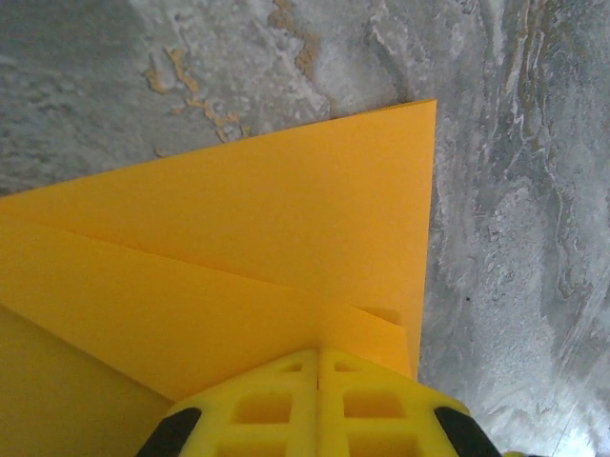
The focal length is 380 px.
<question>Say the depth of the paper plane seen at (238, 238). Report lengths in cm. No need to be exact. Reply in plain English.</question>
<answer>The paper plane seen at (238, 238) sits about 7cm away.</answer>
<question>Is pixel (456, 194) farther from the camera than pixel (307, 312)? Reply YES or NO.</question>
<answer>YES</answer>
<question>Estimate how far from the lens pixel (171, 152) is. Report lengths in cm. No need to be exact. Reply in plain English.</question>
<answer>Maybe 6cm.</answer>
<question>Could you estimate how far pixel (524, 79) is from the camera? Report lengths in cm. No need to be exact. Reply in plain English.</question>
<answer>I'd estimate 11cm.</answer>
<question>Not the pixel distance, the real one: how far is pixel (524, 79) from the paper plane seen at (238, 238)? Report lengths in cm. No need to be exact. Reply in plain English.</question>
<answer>It comes to 10cm.</answer>
